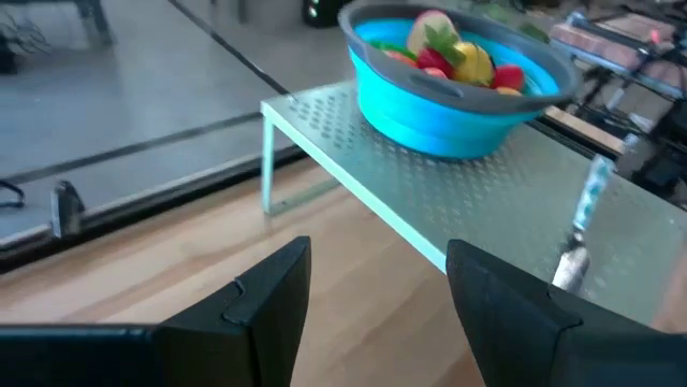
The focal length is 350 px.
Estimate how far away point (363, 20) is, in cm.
32.2
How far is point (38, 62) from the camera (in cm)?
217.4
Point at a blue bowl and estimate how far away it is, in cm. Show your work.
Location: (449, 118)
Edges: (351, 60), (545, 108)
Size in pixels = sqrt((545 - 351)**2 + (108 - 60)**2) = 200 px
True size ~ 14.3 cm
Depth = focal length * true size / size in pixels = 350 * 14.3 / 200 = 25.0 cm
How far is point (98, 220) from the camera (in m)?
0.36
